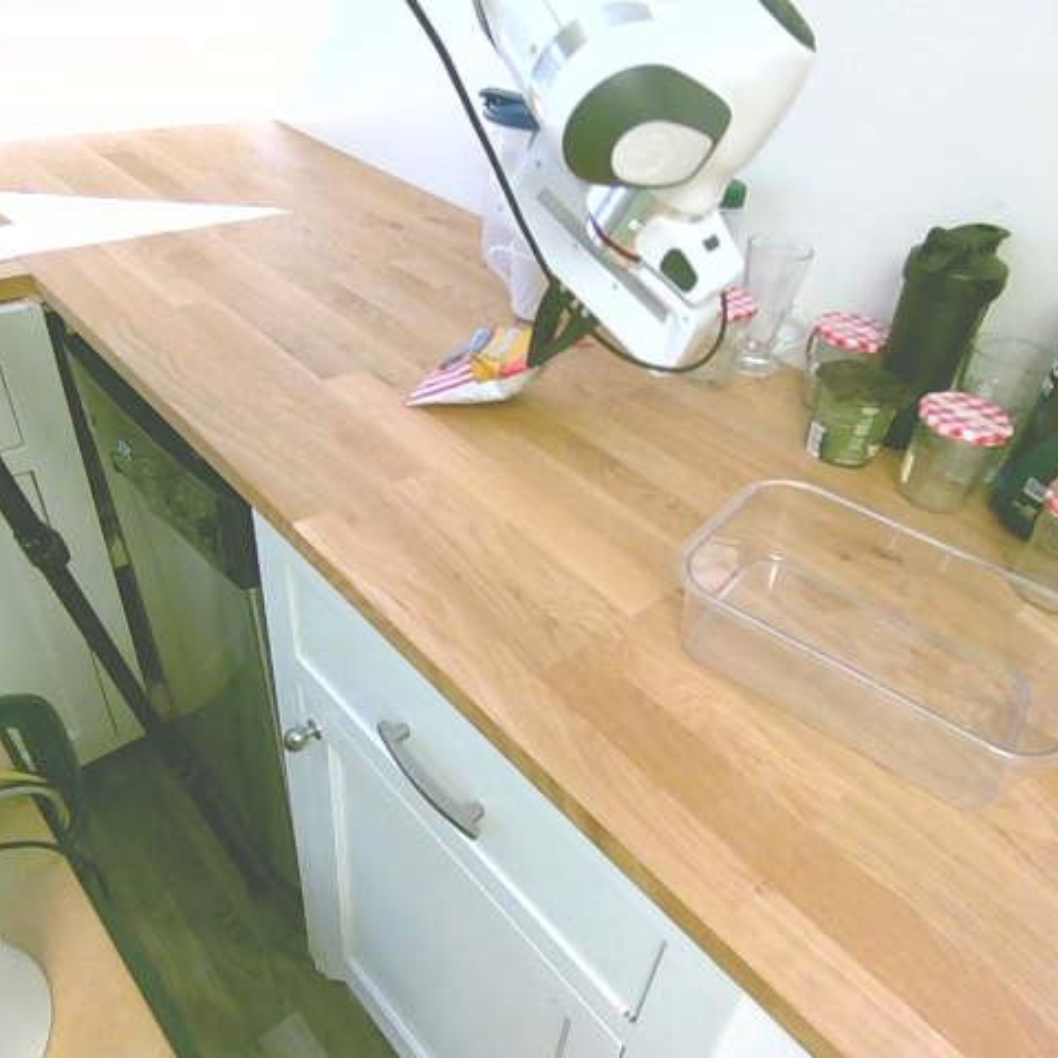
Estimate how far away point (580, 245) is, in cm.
66.6
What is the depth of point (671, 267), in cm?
61.1
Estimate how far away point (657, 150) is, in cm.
50.9
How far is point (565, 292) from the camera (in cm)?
70.4
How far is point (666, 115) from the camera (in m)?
0.485
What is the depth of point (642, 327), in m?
0.667
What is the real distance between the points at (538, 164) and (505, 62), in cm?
11.5
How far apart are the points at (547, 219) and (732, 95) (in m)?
0.192
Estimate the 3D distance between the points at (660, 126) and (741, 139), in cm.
8.4
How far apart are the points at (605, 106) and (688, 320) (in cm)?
18.9
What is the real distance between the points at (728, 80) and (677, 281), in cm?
13.9
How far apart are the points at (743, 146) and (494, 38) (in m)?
0.173
